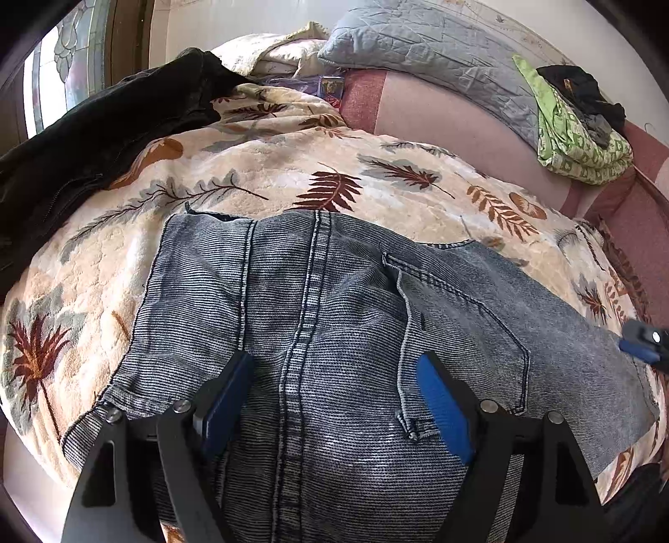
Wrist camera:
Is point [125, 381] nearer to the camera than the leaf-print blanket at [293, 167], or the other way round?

point [125, 381]

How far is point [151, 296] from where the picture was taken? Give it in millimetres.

117

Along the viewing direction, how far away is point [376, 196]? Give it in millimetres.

285

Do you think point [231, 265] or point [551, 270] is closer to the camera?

point [231, 265]

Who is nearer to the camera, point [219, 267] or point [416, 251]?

point [219, 267]

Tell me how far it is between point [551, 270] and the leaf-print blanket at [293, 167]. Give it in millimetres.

378

